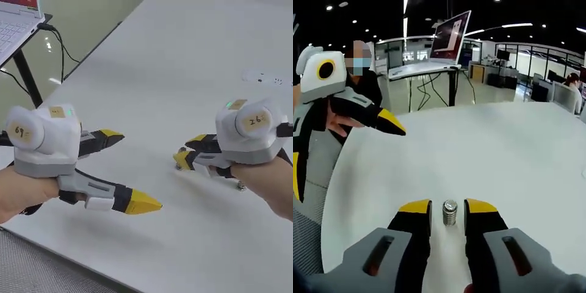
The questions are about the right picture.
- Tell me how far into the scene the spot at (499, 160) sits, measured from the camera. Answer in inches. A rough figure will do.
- Approximately 9 in.
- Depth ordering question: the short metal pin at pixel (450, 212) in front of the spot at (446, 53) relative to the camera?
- yes
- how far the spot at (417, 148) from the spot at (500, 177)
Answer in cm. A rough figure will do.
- I get 18 cm.
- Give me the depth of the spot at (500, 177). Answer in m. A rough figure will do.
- 0.21 m.
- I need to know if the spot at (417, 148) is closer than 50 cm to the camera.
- yes
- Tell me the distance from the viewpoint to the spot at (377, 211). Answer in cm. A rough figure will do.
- 16 cm, roughly.
